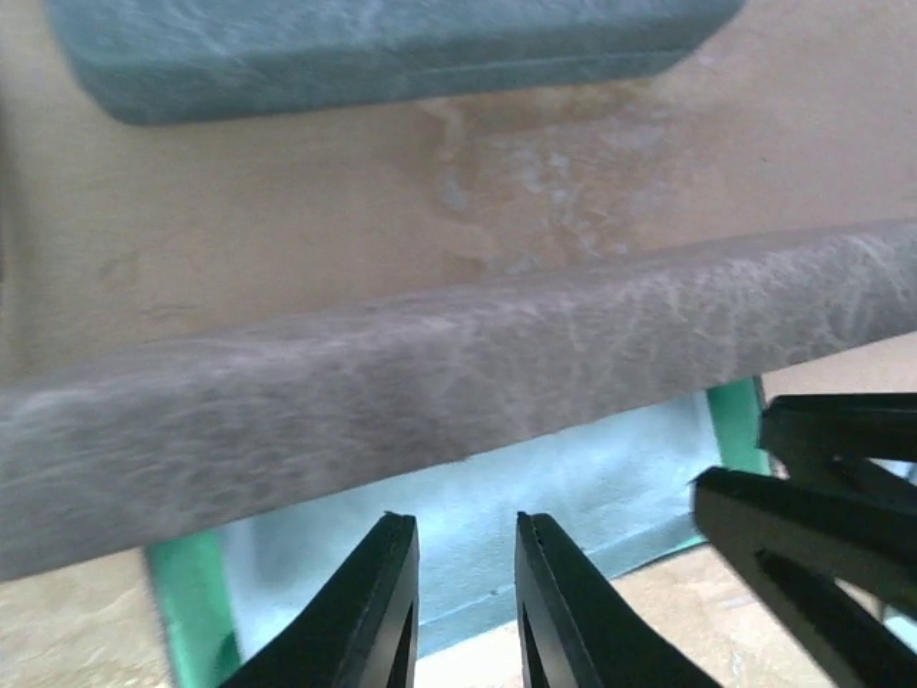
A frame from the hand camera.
**Which direction and how far sideways to align the fingertips with the closed blue-grey case at <389, 49>?**
left 0.017 m

**How far ahead of your fingertips is the closed blue-grey case at <389, 49>, counting only the way the gripper faces?**
about 0.061 m

**left or right to line up w/ the light blue cloth at <545, 480>?**
right

**In the end effector frame, what up/down move lines me up with the open grey case at <431, 379>?**
up 0.041 m

**Is the closed blue-grey case at <389, 49> higher or lower than the gripper's aim point in the wrist camera, and by what distance?**
up 0.077 m

**Report the distance the light blue cloth at <545, 480> lies ahead of the fingertips along the gripper's heading.**
about 0.052 m

**Which way is the open grey case at <431, 379> from the fingertips, left or right, and how far?**
left 0.004 m

